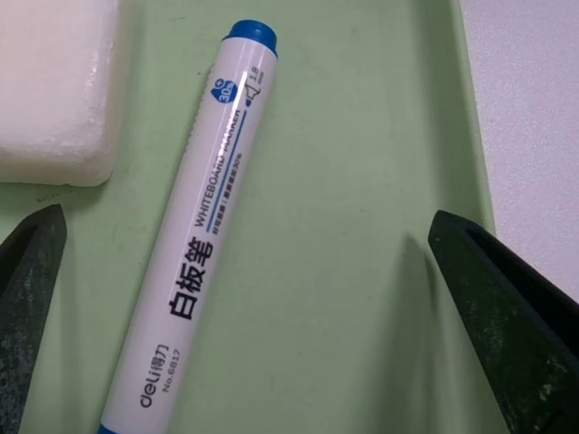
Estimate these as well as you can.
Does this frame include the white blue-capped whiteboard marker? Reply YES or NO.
YES.

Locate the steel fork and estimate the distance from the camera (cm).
I can't see the steel fork here.

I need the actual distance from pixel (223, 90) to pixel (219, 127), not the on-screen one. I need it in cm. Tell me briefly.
Just about 1.0 cm.

